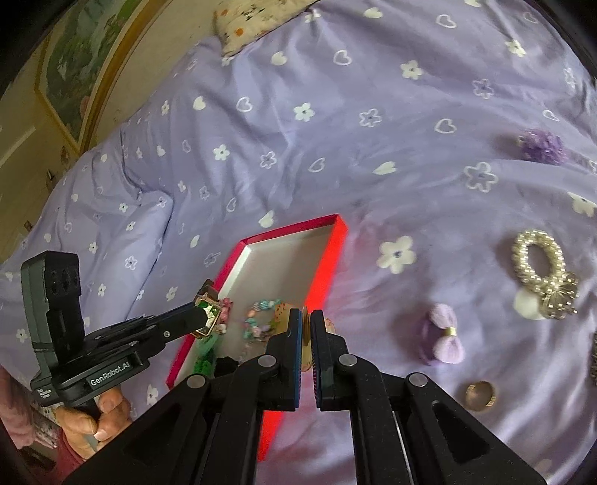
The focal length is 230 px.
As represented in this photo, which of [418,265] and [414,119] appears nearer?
[418,265]

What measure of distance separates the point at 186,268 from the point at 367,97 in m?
0.547

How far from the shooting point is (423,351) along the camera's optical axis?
0.150m

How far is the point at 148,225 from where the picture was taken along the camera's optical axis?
0.651m

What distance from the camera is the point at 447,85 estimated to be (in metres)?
0.269

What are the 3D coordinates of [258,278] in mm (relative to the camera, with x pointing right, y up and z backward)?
(-68, -35, -343)

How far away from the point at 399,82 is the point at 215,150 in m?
0.462

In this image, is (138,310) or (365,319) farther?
(138,310)

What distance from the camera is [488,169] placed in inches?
7.57

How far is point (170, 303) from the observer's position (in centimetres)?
44.9

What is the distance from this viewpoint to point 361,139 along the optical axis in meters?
0.371

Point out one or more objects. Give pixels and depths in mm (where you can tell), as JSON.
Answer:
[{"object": "lilac bow tie", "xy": [443, 335]}, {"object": "box", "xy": [324, 261], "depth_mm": 240}, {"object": "gold ring", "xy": [480, 395]}, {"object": "pillow", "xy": [258, 18]}, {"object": "pearl bracelet", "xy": [537, 257]}, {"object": "purple flower clip", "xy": [540, 146]}]

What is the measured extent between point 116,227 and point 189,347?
73.3cm

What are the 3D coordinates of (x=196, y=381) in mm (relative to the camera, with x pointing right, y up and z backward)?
(-38, -44, -66)

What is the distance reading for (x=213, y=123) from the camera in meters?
0.474

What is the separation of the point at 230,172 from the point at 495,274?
0.567 metres

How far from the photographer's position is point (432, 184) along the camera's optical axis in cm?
23.9

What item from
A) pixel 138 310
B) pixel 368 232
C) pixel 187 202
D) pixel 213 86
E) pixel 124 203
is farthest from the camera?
pixel 124 203
